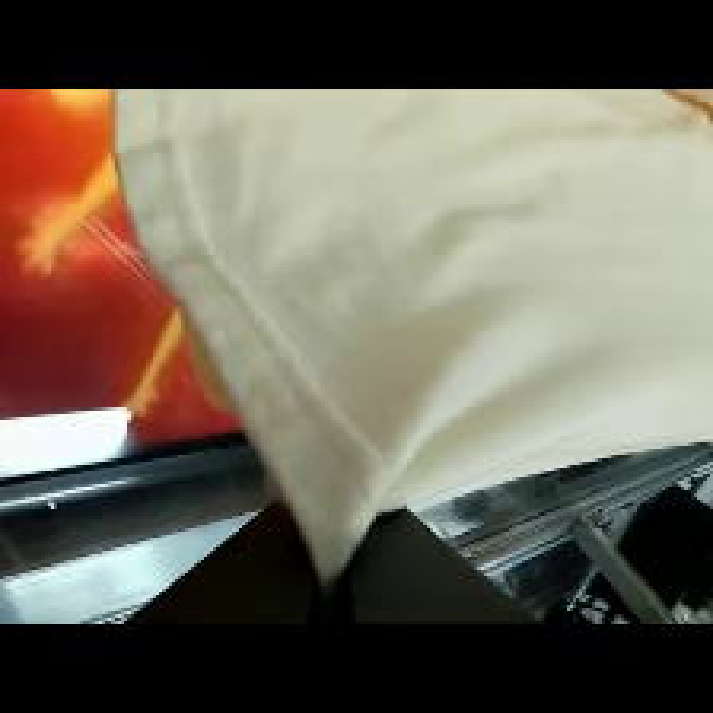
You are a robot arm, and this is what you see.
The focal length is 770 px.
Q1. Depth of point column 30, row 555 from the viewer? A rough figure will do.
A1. The camera is 11 in from point column 30, row 555.

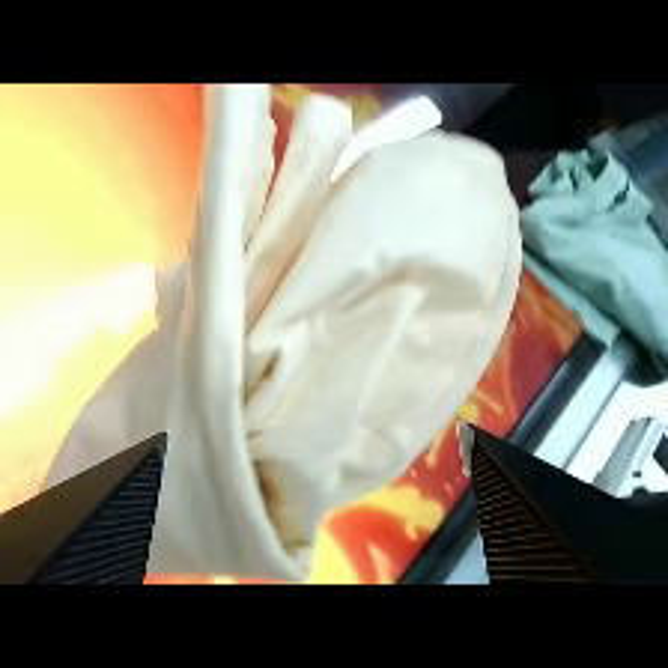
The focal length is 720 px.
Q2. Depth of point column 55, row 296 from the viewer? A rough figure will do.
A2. The camera is 21 in from point column 55, row 296.

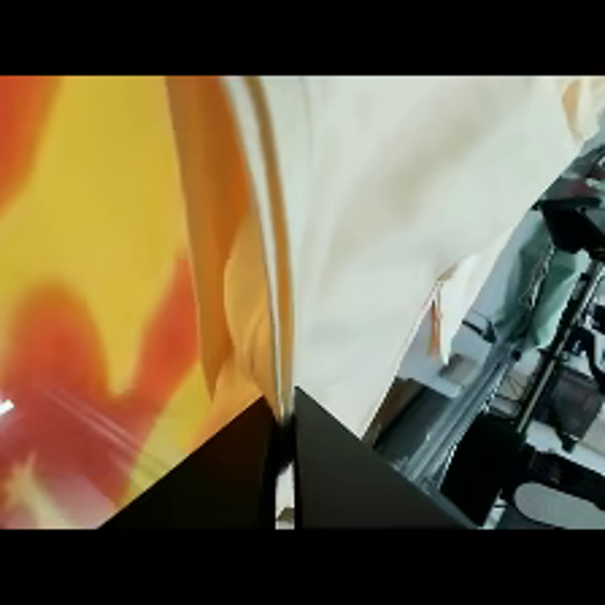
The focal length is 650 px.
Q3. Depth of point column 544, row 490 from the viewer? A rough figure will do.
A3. The camera is 32 in from point column 544, row 490.

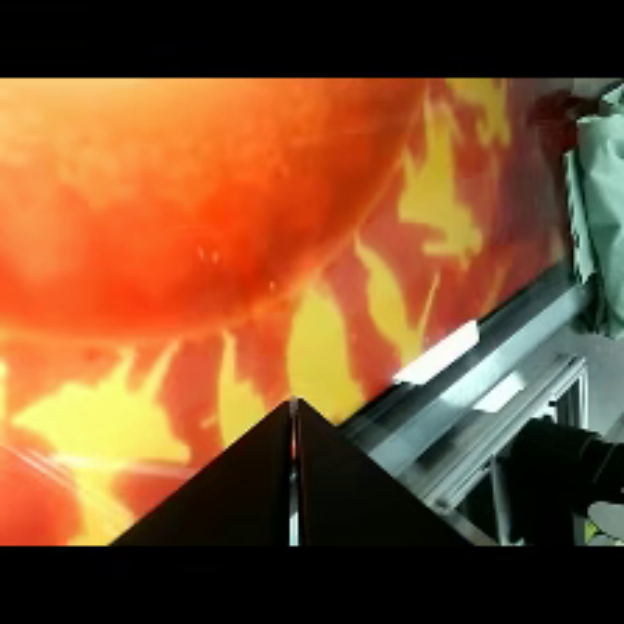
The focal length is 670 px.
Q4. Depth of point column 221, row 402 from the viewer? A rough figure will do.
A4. The camera is 18 in from point column 221, row 402.

